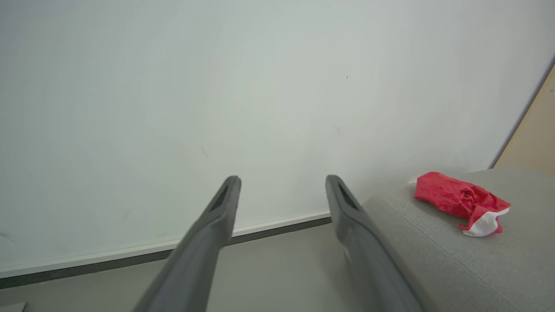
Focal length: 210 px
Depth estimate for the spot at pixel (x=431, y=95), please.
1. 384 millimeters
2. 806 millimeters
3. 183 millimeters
2. 806 millimeters

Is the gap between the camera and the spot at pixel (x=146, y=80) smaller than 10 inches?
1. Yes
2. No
2. No

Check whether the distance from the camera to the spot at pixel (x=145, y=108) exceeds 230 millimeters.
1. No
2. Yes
2. Yes

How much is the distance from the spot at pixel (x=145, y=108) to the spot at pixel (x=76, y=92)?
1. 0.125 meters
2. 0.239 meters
1. 0.125 meters

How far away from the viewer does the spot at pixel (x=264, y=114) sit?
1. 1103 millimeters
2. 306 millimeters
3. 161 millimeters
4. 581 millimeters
4. 581 millimeters

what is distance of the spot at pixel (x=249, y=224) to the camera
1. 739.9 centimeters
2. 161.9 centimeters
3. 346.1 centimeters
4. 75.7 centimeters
4. 75.7 centimeters

